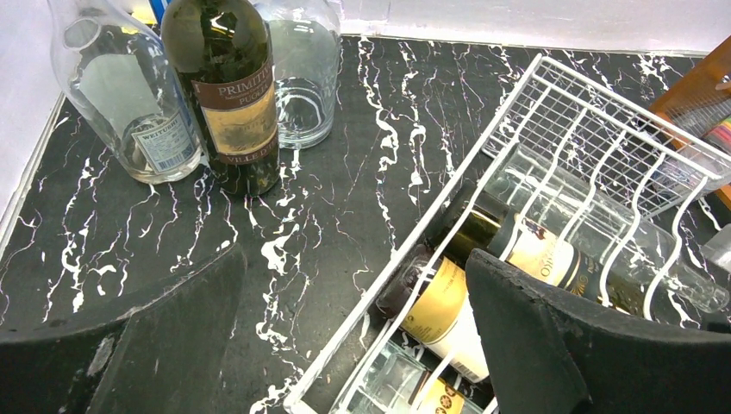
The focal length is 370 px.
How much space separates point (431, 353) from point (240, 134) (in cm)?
25.8

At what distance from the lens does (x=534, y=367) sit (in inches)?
3.56

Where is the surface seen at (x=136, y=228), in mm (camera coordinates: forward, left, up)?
(380, 228, -19)

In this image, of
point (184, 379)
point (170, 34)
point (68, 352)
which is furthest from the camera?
point (170, 34)

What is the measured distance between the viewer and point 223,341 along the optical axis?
0.424ft

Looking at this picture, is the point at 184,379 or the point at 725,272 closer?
the point at 184,379

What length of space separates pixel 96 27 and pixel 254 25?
124 mm

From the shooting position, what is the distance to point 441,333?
0.297 meters

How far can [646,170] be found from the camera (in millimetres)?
500

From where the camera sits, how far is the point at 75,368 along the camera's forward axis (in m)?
0.062

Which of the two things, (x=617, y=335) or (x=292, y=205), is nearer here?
(x=617, y=335)

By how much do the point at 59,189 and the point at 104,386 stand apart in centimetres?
42.3

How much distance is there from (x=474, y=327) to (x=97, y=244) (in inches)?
14.33

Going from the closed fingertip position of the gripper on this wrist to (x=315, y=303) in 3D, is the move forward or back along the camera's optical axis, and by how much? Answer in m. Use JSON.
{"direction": "forward", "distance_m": 0.218}

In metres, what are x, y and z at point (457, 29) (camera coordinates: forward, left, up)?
(0.581, -0.155, 0.284)

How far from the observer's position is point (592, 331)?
0.069 meters

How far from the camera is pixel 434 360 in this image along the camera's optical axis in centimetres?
33.8

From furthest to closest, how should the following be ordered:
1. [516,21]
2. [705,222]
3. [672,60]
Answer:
[672,60] → [516,21] → [705,222]

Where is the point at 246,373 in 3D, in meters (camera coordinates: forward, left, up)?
(0.331, 0.101, -0.146)

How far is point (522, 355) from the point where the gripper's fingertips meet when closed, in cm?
7.2

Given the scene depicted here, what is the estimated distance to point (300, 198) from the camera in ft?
1.373

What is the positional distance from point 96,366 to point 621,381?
9.1 cm

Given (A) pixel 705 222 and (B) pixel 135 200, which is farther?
(A) pixel 705 222

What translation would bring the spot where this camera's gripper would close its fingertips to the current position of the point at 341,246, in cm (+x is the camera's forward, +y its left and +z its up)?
(24.9, 1.6, -2.0)

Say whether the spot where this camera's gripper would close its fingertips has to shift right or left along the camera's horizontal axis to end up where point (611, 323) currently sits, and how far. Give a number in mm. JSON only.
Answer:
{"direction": "right", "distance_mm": 53}

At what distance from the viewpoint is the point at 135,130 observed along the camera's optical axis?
33.4cm

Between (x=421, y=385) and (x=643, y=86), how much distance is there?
0.602 meters
